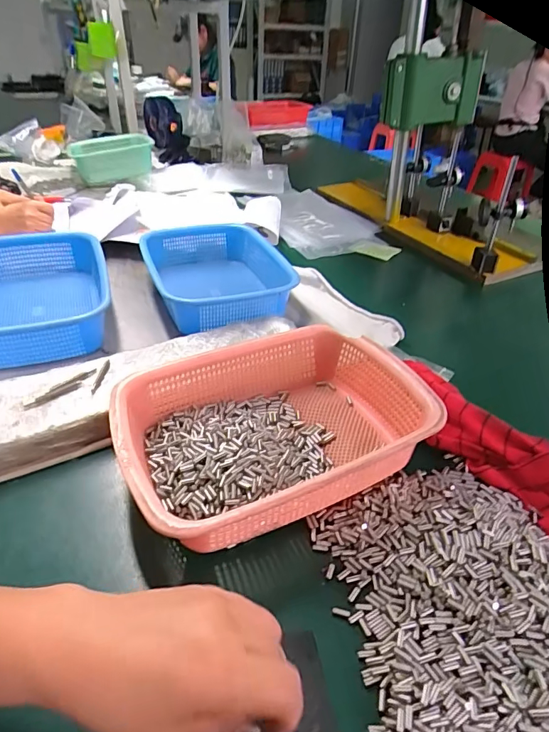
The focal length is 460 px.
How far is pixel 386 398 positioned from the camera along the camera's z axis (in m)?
0.52

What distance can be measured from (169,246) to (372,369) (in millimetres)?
482

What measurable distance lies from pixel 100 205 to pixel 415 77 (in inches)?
27.69

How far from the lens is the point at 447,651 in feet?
1.11

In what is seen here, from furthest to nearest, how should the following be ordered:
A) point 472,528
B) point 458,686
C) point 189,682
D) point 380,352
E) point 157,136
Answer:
point 157,136
point 380,352
point 472,528
point 458,686
point 189,682

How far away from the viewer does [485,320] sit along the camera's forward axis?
803 mm

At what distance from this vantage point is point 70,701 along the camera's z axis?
0.22m

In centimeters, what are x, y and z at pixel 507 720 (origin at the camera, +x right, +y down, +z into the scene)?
(15.3, 23.3, 30.5)

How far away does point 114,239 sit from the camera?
865mm

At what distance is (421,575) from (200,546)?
0.599 feet

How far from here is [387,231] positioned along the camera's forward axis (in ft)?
3.45

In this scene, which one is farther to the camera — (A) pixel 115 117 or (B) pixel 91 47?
(A) pixel 115 117

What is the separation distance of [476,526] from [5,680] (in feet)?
1.17

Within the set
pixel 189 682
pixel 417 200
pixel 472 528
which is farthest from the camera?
pixel 417 200

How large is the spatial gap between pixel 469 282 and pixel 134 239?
2.083 feet

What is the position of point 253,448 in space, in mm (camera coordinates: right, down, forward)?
(-21, 81, 457)

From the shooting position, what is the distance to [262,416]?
1.749ft

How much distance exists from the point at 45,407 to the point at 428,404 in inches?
15.30

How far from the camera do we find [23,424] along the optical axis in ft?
1.52

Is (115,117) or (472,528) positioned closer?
(472,528)

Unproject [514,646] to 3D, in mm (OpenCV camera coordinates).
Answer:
(175, 204, 338)

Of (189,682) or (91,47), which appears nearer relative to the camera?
(189,682)

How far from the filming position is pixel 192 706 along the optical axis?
222 mm
